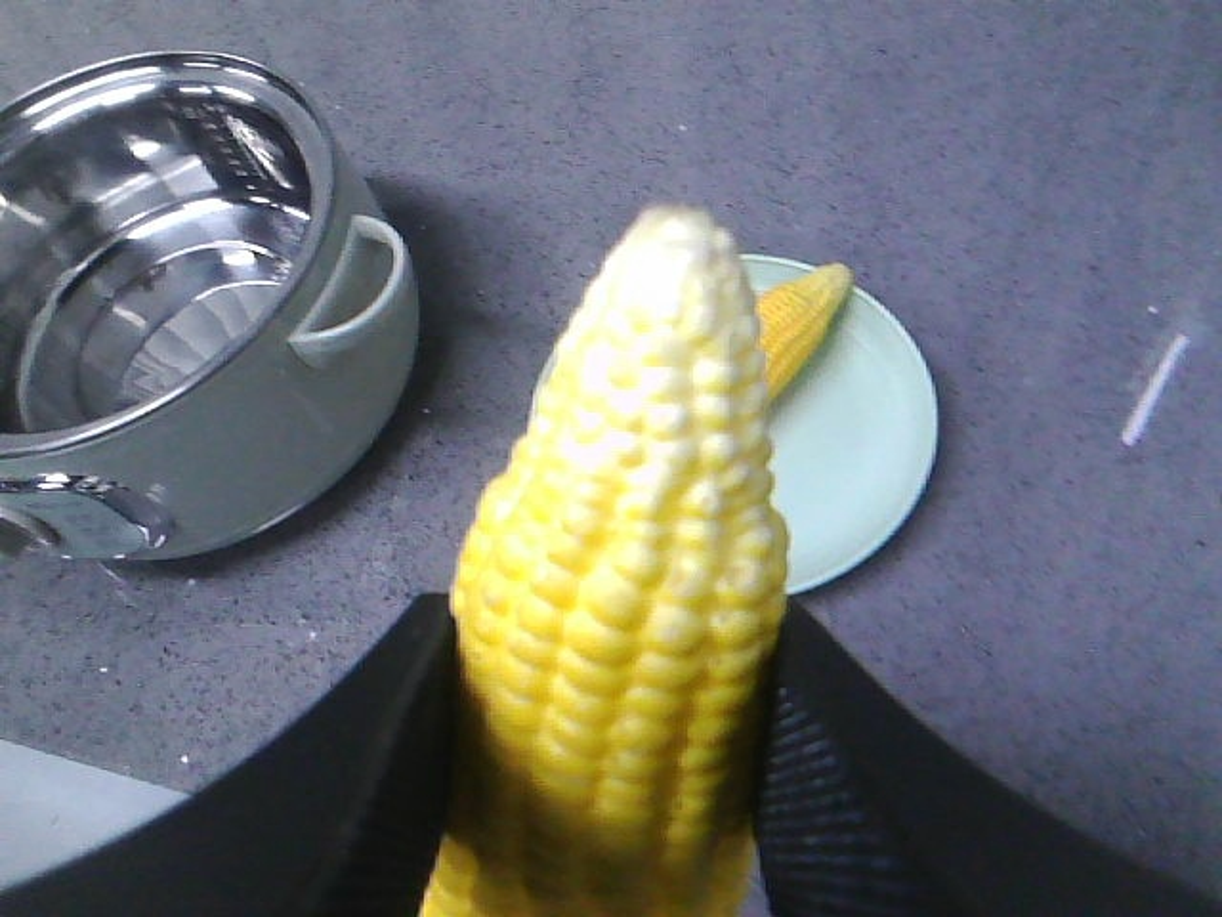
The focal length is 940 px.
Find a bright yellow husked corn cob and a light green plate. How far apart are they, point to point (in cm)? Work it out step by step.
Bright yellow husked corn cob: at (621, 577), depth ≈ 9.5 cm
Light green plate: at (854, 421), depth ≈ 46.2 cm
Gap across the image ≈ 12.0 cm
Depth gap = 46.2 - 9.5 = 36.7 cm
Distance = √(gap across the image² + depth gap²) = √(12.0² + 36.7²) = 38.6 cm
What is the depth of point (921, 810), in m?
0.07
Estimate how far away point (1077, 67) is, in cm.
57.4
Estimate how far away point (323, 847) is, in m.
0.07
